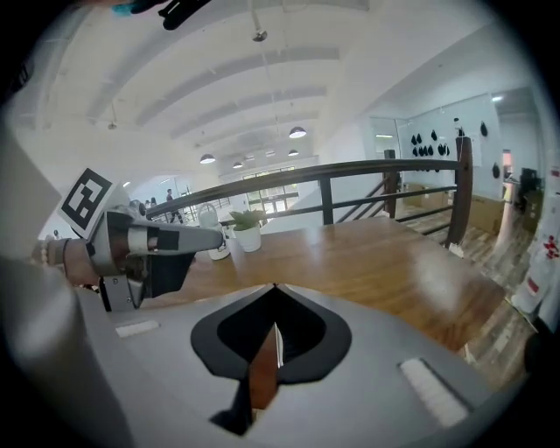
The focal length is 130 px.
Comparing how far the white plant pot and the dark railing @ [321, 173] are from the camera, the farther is the dark railing.
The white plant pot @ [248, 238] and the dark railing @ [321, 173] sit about five hundred three millimetres from each other.
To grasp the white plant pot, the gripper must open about eighty-two millimetres.
